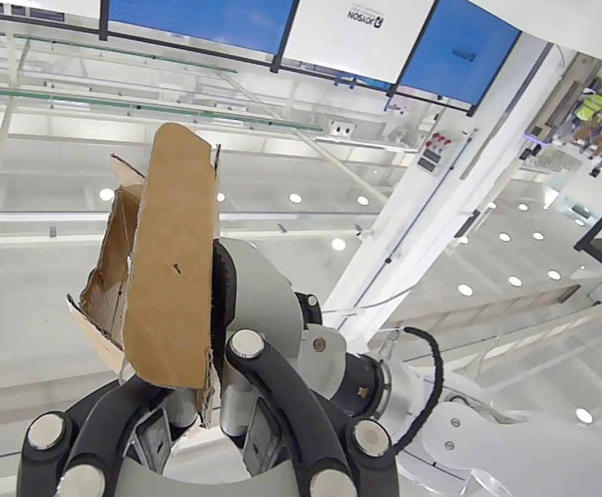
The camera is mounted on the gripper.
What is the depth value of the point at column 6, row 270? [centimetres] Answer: 302cm
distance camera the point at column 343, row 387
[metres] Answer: 0.29m
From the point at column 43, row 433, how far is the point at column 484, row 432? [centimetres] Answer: 33cm
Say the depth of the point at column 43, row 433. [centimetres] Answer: 6cm
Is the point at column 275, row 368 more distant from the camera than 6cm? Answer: Yes
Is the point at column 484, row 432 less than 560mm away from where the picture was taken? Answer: Yes
